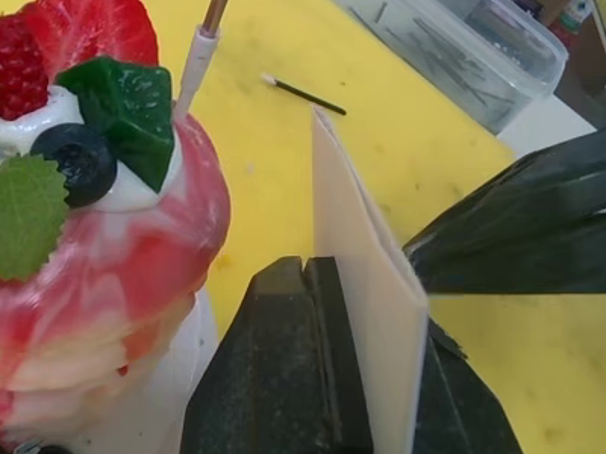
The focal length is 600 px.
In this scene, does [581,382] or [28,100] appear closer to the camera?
[28,100]

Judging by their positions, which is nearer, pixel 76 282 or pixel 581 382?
pixel 76 282

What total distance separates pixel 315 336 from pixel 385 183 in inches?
9.16

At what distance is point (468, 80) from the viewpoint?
435 millimetres

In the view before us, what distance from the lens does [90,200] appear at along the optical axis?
0.099 metres

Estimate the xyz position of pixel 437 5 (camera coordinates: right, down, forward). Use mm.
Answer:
(94, -157, 423)

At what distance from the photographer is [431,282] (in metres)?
0.127

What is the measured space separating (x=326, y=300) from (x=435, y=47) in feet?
1.282

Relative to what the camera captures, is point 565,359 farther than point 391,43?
No

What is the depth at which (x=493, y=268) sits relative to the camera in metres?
0.125

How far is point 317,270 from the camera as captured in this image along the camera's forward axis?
0.307ft

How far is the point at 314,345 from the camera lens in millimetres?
68

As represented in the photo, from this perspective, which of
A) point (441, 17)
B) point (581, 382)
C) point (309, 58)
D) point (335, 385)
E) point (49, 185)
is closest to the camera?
point (335, 385)

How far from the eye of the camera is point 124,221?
0.108m

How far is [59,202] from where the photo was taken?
0.293 ft

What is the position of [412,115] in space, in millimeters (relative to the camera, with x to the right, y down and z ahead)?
(66, -68, 363)

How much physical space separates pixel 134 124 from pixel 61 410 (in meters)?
0.060

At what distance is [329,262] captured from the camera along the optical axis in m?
0.096

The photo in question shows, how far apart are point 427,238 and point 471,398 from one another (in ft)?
0.206

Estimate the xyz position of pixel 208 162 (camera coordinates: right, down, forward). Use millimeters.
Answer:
(-21, -15, 134)

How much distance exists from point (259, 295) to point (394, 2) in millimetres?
396

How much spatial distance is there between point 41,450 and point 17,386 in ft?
0.082

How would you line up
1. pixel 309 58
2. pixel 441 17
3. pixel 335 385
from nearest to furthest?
pixel 335 385
pixel 309 58
pixel 441 17
